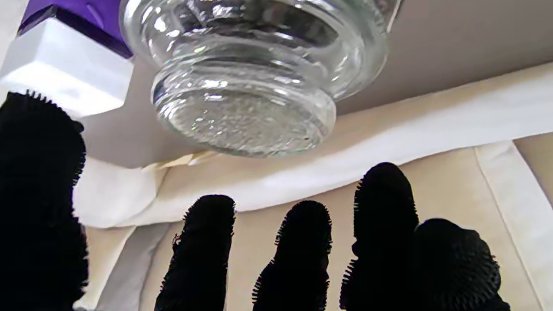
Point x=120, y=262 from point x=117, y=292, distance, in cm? 7.5 cm or so.
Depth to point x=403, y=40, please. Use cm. It's roughly 37.0 cm from the lens.
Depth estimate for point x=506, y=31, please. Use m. Somewhere near 0.337 m.
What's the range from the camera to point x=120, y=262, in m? About 0.821 m from the camera.
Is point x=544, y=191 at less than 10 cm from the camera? nope
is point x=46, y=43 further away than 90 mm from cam yep
